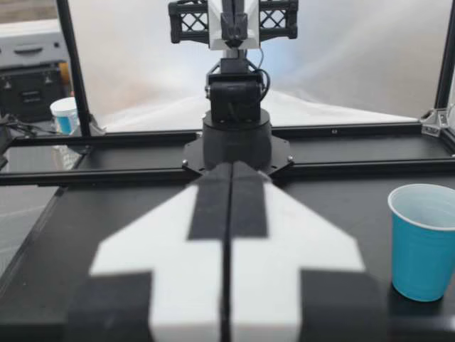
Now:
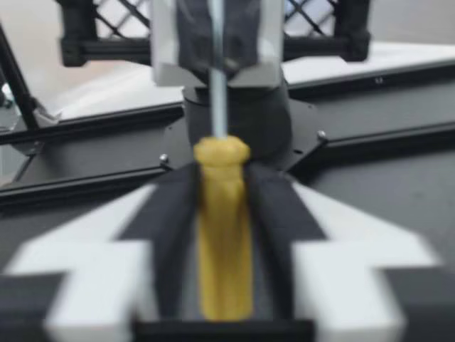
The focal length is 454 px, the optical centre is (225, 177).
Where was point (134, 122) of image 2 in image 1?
[158, 140]
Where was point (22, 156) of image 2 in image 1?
[76, 154]
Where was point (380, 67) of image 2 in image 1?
[335, 122]
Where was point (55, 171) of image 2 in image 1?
[103, 165]
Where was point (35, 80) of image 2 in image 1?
[93, 102]
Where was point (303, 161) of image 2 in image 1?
[276, 173]
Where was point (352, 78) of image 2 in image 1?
[316, 127]
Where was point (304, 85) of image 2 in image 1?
[283, 128]
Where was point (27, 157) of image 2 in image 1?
[80, 155]
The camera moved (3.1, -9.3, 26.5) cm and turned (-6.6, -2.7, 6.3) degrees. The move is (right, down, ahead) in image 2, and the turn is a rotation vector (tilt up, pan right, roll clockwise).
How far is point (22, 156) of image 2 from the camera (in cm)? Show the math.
In image 1: (76, 154)
Lens distortion: small
Without the rotation = (76, 154) rotated by (6.6, 2.7, -6.3) degrees = (93, 117)
Shift in x = 93 - 22 = 71 px
Pixels from centre = 93 - 225 = -132 px
Depth = (focal length * move right - pixels from centre * move ahead) / shift = (454 * 3.1 - (-132) * 26.5) / 71 = (1407.4 - (-3498)) / 71 = 4905.4 / 71 = 69.1 cm
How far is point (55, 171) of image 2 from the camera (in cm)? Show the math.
In image 1: (103, 165)
Lens distortion: small
Without the rotation = (103, 165) rotated by (6.6, 2.7, -6.3) degrees = (121, 125)
Shift in x = 121 - 55 = 66 px
Pixels from centre = 121 - 225 = -104 px
Depth = (focal length * move right - pixels from centre * move ahead) / shift = (454 * 3.1 - (-104) * 26.5) / 66 = (1407.4 - (-2756)) / 66 = 4163.4 / 66 = 63.1 cm
